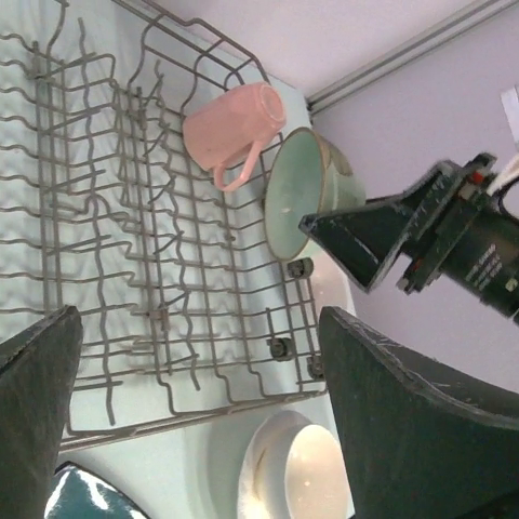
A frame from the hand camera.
What gripper opening do I need for the pink mug? Answer in centimetres. Leave out the unit. -> 8.5
How far back from the lens is the dish rack? Answer in centimetres. Leave out the unit. -> 40.4
How long is the pink mug, measured along its longest visible side? Answer in centimetres. Leave out the unit. -> 12.2
